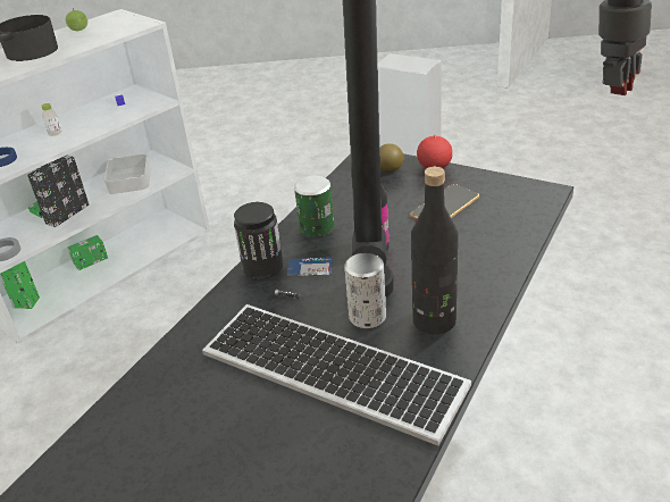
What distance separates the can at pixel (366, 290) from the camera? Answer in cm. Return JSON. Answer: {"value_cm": 121}
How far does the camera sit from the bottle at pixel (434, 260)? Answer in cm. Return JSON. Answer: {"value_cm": 114}
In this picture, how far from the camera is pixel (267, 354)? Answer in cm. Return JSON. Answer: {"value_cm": 121}
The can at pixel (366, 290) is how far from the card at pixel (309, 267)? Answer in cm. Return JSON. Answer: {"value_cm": 24}
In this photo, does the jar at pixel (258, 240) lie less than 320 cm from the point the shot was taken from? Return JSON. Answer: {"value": true}
